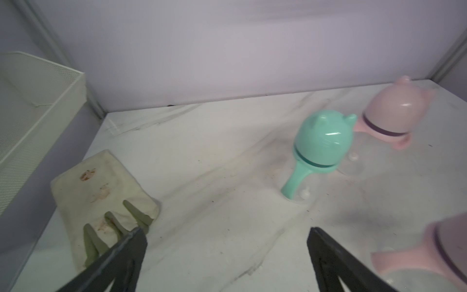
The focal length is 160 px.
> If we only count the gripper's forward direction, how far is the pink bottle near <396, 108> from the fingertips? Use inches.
6.7
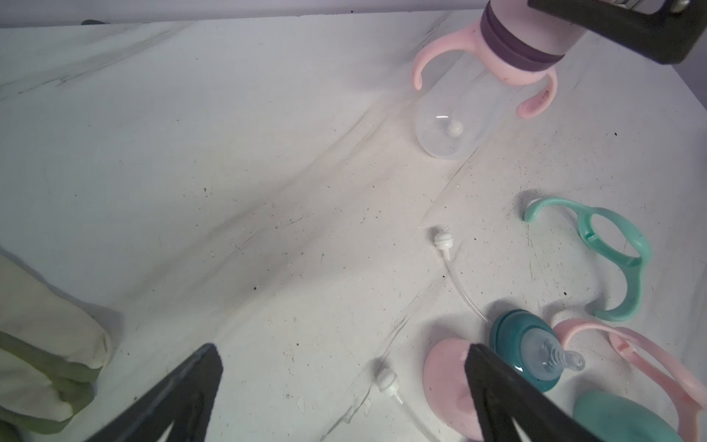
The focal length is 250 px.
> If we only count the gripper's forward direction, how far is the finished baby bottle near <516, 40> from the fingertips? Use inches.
5.7
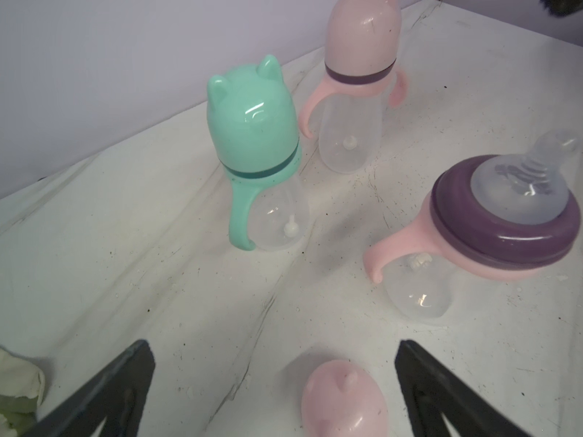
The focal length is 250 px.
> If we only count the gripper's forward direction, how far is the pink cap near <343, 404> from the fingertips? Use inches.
1.4
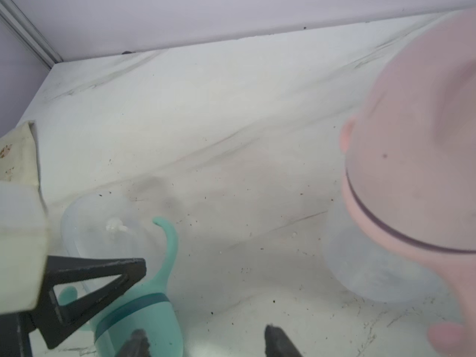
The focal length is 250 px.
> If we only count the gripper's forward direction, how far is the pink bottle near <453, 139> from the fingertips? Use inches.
0.2
